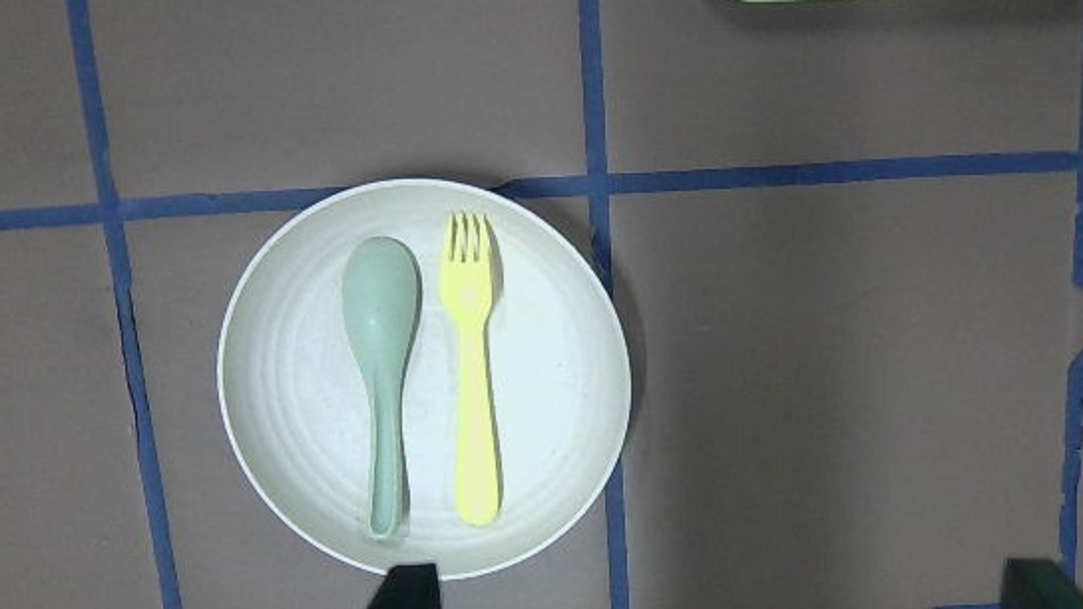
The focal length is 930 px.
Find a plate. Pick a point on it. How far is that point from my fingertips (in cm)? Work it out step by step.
Where the fingertips would meet: pixel (718, 584), depth: about 15.9 cm
Plate: pixel (546, 383), depth: about 47.5 cm
Ahead = object depth - fingertip depth = 47.5 - 15.9 = 31.6 cm
Right of the fingertips: about -6.5 cm
Down from the fingertips: about -2.6 cm
Distance = sqrt(ahead^2 + right^2 + down^2) = sqrt(31.6^2 + (-6.5)^2 + (-2.6)^2) = 32.4 cm
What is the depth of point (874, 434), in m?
0.484
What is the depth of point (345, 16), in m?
0.436
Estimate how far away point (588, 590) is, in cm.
50.5
